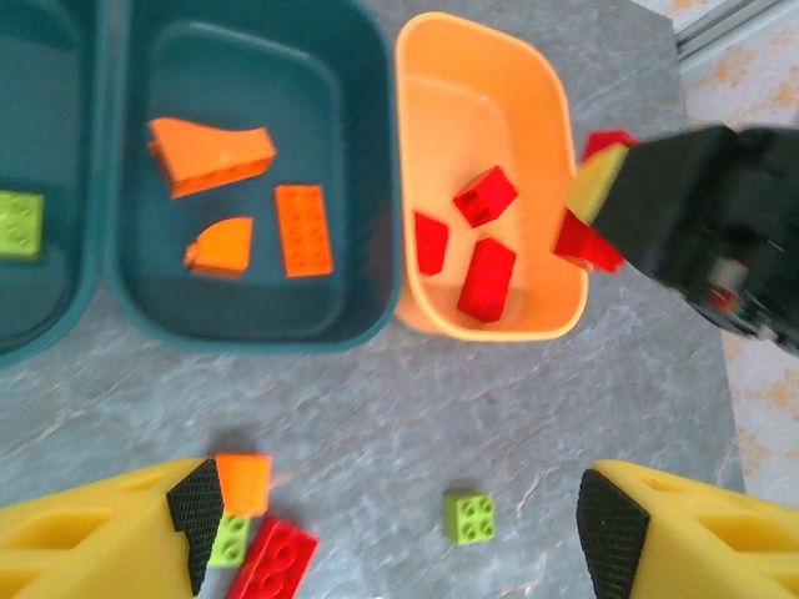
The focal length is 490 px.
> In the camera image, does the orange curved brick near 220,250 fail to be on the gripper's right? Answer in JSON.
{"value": "yes"}
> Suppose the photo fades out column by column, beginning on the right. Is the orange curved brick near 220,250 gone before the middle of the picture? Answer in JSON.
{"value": "no"}
